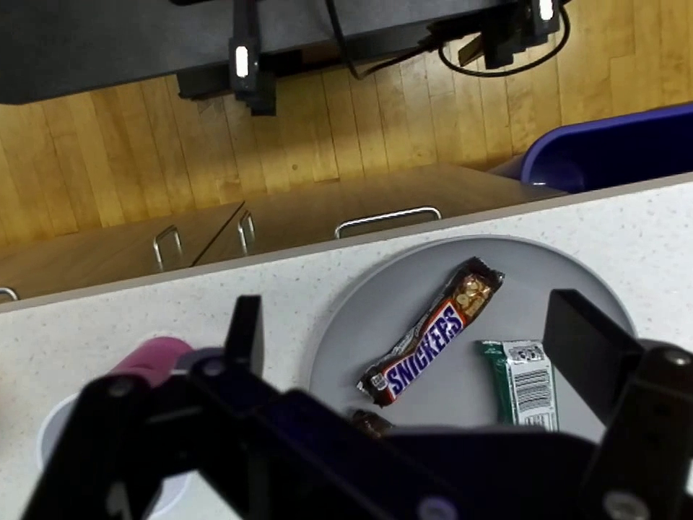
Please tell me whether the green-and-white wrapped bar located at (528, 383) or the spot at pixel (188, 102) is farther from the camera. The spot at pixel (188, 102)
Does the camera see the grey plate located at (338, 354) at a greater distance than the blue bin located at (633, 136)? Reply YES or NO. NO
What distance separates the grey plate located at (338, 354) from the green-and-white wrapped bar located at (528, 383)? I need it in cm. 14.4 centimetres
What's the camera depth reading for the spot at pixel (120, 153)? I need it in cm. 120.0 centimetres
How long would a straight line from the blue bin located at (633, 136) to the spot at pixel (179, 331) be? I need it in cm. 76.9 centimetres
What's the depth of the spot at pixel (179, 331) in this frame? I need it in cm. 40.9 centimetres
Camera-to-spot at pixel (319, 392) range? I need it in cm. 41.9 centimetres
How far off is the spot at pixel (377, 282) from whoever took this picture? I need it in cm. 40.1 centimetres
